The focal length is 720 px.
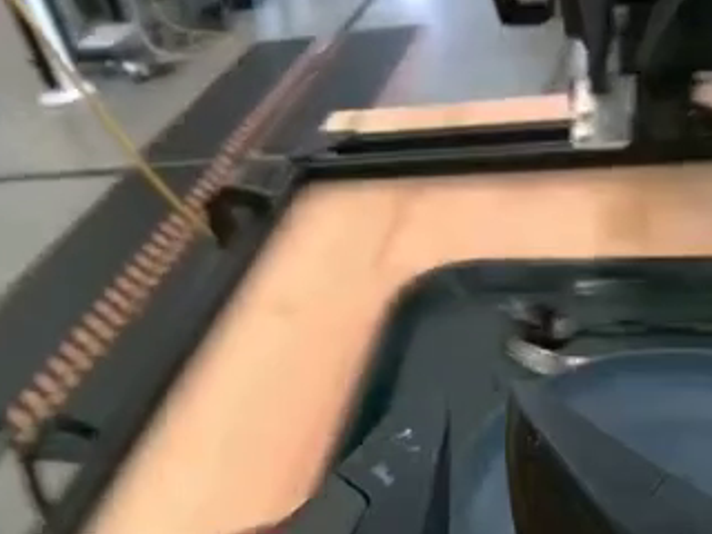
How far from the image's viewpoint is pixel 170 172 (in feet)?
9.47

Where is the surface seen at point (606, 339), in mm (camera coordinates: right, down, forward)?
(174, 50, 488)

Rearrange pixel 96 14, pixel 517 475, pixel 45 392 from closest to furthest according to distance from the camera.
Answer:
pixel 517 475 → pixel 45 392 → pixel 96 14

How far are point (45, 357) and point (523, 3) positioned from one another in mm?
1936

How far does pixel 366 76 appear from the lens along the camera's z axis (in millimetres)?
3270

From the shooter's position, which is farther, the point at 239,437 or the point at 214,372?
the point at 214,372

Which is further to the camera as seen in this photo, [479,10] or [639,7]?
[479,10]

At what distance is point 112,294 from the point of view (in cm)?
223.7

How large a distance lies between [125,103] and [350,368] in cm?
342.2

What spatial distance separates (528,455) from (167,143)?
3205mm

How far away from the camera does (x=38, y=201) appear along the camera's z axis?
9.546 ft

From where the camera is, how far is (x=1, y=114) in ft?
12.60

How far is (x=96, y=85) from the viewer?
13.009 ft

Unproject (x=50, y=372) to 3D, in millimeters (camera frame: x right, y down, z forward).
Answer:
(-817, 286, 1975)

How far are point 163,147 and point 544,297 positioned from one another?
2781 mm

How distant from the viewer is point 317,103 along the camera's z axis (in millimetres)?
3134

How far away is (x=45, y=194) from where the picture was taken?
2.96 meters

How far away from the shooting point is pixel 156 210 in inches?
104.80

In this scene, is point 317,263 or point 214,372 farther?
point 317,263

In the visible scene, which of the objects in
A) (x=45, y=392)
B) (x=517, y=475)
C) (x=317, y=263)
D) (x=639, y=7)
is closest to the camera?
(x=517, y=475)

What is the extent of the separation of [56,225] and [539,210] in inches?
95.40

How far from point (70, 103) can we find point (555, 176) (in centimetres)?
357.0

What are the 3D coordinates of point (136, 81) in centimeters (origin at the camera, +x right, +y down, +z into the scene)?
(-114.1, -97.0, 390.5)
